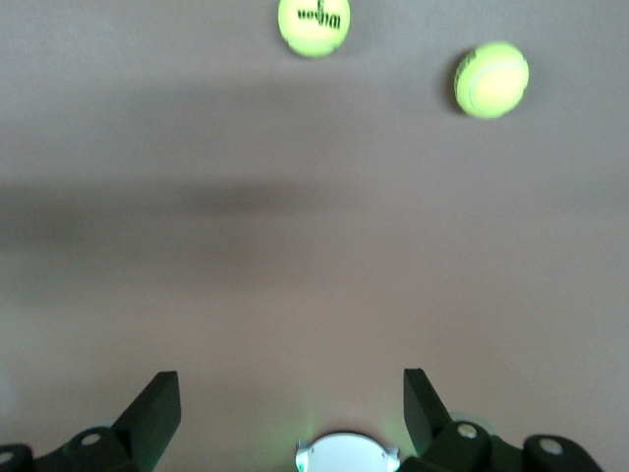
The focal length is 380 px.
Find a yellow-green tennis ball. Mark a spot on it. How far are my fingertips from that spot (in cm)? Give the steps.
Where the fingertips would meet: at (291, 376), depth ≈ 16.4 cm
Yellow-green tennis ball: at (492, 74), depth ≈ 34.5 cm
Forward = object depth - fingertip depth = 34.5 - 16.4 = 18.1 cm
Right of the fingertips ≈ 17.2 cm
Down from the fingertips ≈ -20.9 cm
Distance = sqrt(forward^2 + right^2 + down^2) = sqrt(18.1^2 + 17.2^2 + (-20.9)^2) = 32.6 cm
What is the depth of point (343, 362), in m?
0.595
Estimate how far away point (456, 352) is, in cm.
56.8
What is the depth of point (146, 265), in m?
0.545
